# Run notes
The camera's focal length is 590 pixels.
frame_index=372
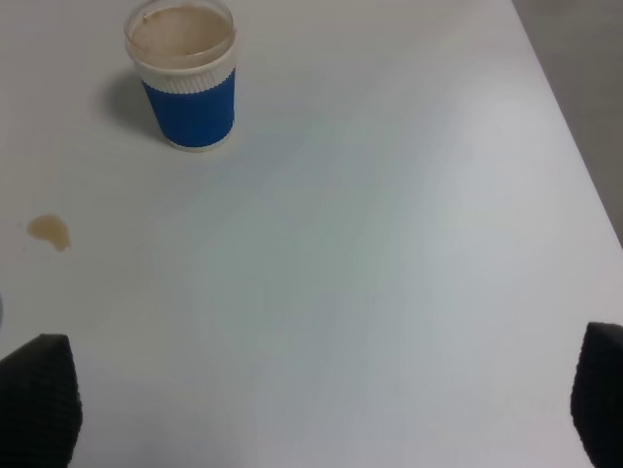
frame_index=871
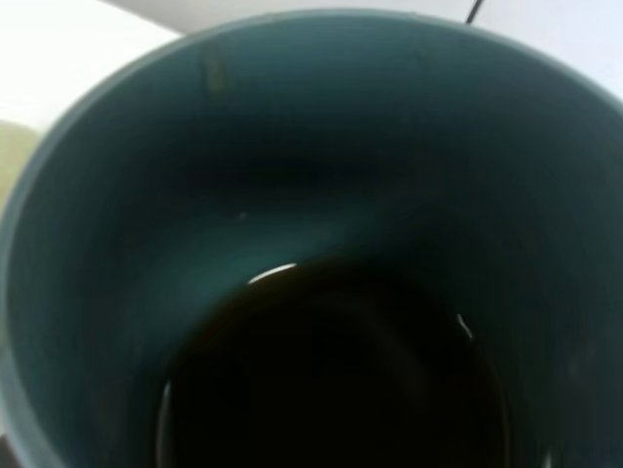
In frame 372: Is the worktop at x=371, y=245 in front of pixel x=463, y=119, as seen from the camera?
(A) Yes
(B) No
A
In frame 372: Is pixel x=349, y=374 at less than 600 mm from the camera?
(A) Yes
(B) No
A
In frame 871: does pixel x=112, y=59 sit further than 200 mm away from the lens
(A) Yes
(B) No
A
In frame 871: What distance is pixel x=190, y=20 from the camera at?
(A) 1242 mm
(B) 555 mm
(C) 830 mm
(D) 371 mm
D
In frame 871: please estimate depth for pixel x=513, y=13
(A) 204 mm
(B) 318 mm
B
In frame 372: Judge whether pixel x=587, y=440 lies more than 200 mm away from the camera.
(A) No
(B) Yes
A
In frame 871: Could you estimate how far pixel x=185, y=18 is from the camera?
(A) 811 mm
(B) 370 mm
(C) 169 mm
B
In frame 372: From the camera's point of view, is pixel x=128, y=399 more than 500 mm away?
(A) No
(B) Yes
A
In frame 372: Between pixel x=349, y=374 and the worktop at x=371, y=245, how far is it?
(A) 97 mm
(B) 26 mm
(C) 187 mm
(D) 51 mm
A
